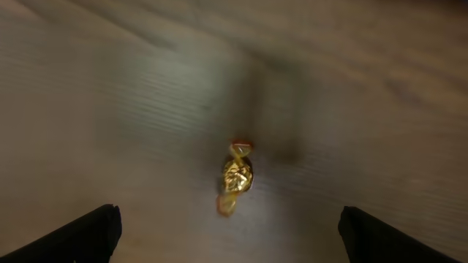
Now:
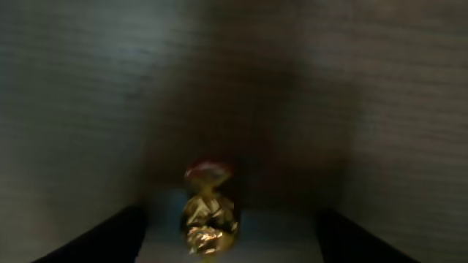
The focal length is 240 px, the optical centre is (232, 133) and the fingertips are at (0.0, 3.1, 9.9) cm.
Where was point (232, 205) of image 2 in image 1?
[249, 167]
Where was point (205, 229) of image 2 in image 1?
[236, 174]
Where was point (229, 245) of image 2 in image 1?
[246, 187]
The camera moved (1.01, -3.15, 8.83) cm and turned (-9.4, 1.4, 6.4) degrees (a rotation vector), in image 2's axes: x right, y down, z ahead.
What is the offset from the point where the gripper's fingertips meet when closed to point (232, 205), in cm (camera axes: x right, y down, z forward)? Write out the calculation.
Same point in image 1: (249, 167)
Lens distortion: small
Without the rotation = (249, 167) rotated by (9.4, -1.4, -6.4) degrees = (244, 126)
Shift in y = 126 − 205 = -79 px
Pixels from centre = 126 − 133 = -7 px
Depth = (focal length × move down − pixels from centre × move ahead) / shift = (240 × (-3.15) − (-7) × 8.83) / (-79) = (-756 − (-61.81)) / (-79) = -694.19 / (-79) = 8.8 cm
Right of the camera = (x − centre x) × depth / focal length = (232 − 232) × 8.8 / 240 = 0.0 cm
Down from the camera = (y − centre y) × depth / focal length = (205 − 133) × 8.8 / 240 = 2.6 cm
Offset = (right, down, depth) − fingertips = (0.0, 2.6, 8.8) − (0.0, 3.1, 9.9) = (0.0, -0.5, -1.1) cm
If I closed now, would that point be between the fingertips? yes
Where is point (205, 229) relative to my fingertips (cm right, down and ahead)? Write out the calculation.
Same point in image 1: (236, 174)
Lens distortion: small
Without the rotation = (236, 174) rotated by (9.4, -1.4, -6.4) degrees = (232, 134)
Shift in y = 134 − 229 = -95 px
Pixels from centre = 134 − 133 = 1 px
Depth = (focal length × move down − pixels from centre × move ahead) / shift = (240 × (-3.15) − 1 × 8.83) / (-95) = (-756 − 8.83) / (-95) = -764.83 / (-95) = 8.1 cm
Right of the camera = (x − centre x) × depth / focal length = (205 − 232) × 8.1 / 240 = -0.9 cm
Down from the camera = (y − centre y) × depth / focal length = (229 − 133) × 8.1 / 240 = 3.2 cm
Offset = (right, down, depth) − fingertips = (-0.9, 3.2, 8.1) − (0.0, 3.1, 9.9) = (-0.9, 0.1, -1.8) cm
If I closed now, would that point be between the fingertips? yes
